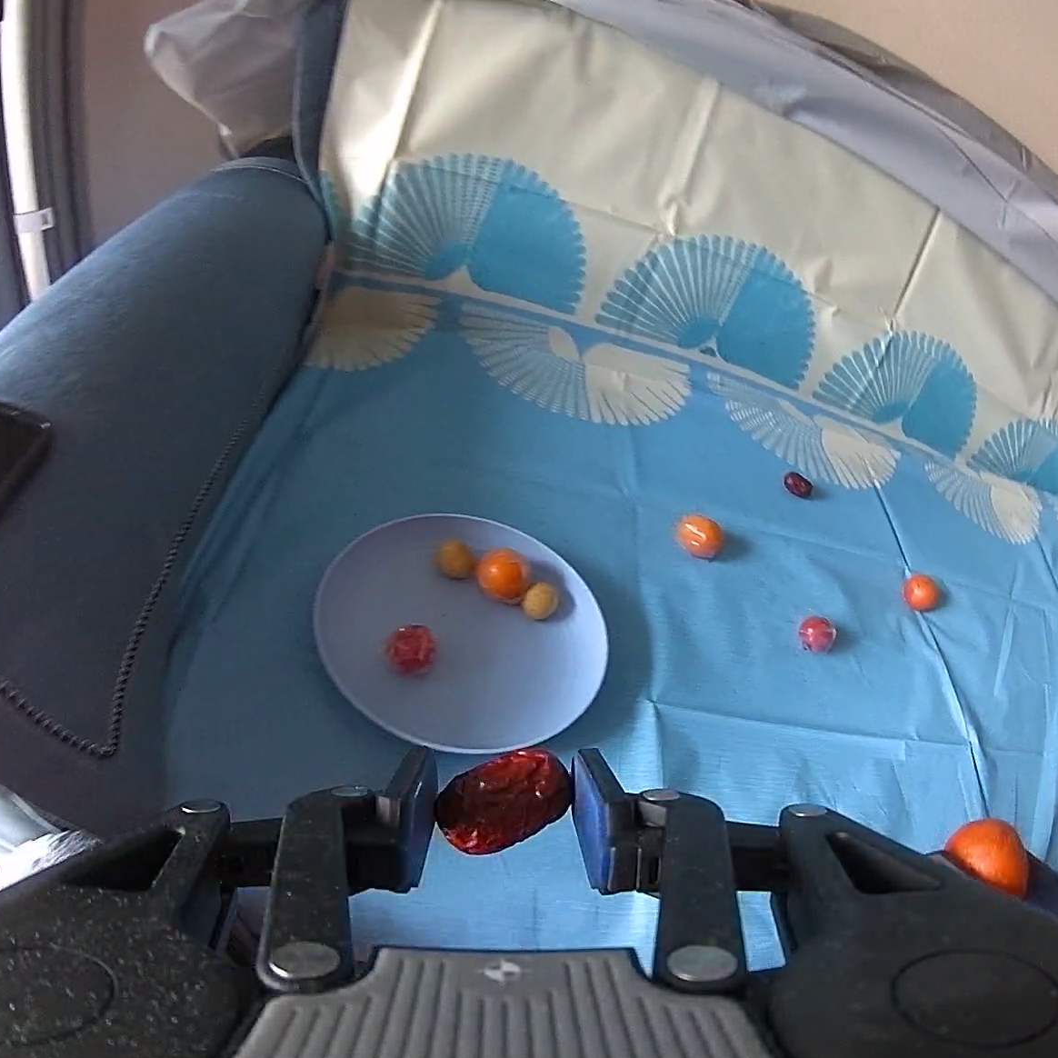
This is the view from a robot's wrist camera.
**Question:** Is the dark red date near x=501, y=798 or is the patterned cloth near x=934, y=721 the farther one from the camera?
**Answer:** The patterned cloth

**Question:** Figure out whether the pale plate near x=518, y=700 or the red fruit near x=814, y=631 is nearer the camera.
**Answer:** The pale plate

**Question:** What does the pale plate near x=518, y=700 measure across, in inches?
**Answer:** 7.8 in

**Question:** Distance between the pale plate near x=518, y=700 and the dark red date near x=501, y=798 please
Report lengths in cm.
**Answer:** 30.2 cm

